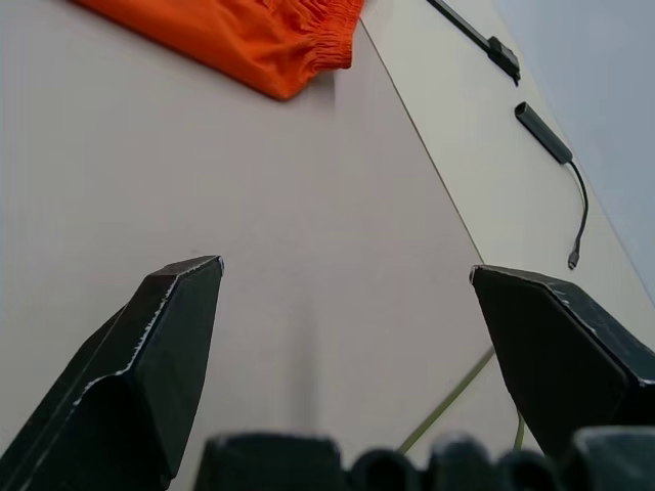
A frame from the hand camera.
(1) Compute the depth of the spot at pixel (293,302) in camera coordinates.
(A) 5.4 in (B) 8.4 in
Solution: B
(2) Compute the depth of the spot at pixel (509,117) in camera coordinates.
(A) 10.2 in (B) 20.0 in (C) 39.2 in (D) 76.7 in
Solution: B
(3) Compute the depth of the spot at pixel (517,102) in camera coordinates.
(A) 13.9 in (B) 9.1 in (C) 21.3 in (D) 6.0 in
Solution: C
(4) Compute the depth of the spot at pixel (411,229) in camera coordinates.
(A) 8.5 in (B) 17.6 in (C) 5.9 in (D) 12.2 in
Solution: D
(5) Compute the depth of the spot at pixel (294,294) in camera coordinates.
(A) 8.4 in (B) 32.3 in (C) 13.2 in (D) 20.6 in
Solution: A
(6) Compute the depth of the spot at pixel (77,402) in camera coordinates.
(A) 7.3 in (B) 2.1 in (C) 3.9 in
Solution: B
